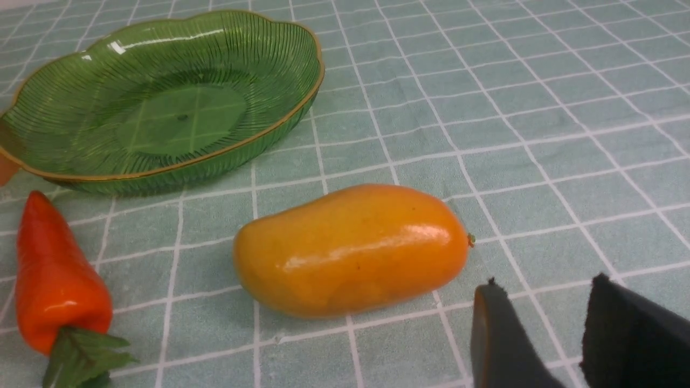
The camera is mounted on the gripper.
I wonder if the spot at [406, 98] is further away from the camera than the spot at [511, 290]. Yes.
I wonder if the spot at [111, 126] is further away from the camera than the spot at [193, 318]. Yes.
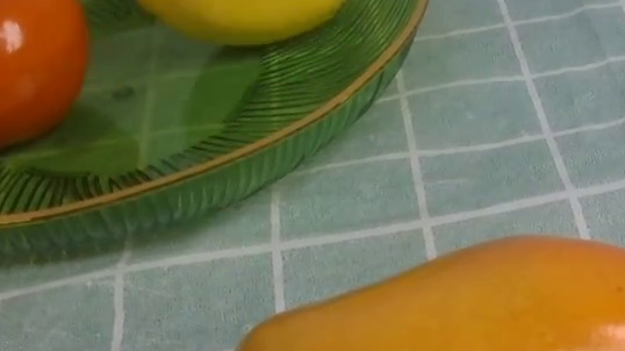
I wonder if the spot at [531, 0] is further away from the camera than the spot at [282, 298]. Yes.
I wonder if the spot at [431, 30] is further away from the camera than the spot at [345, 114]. Yes.
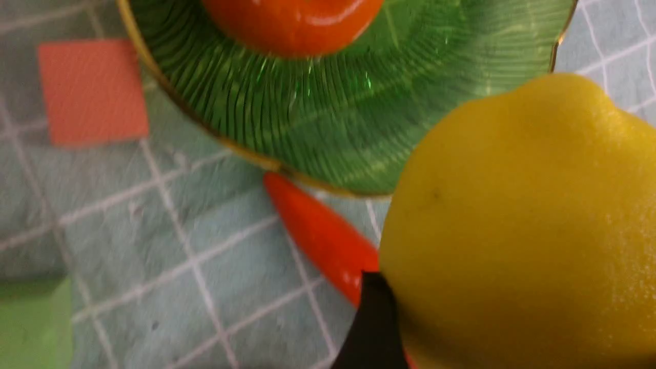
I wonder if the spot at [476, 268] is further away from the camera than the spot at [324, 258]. No.
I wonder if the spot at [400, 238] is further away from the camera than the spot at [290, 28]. No.
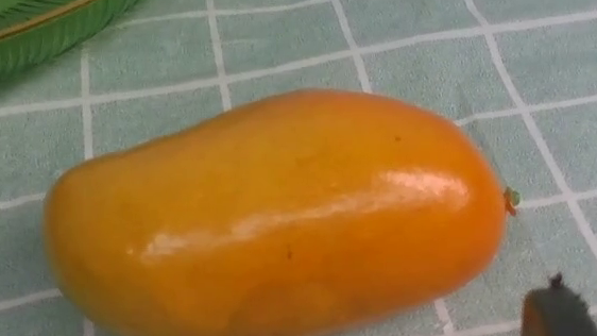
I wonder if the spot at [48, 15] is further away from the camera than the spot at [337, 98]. Yes.
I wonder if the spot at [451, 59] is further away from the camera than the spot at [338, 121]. Yes.
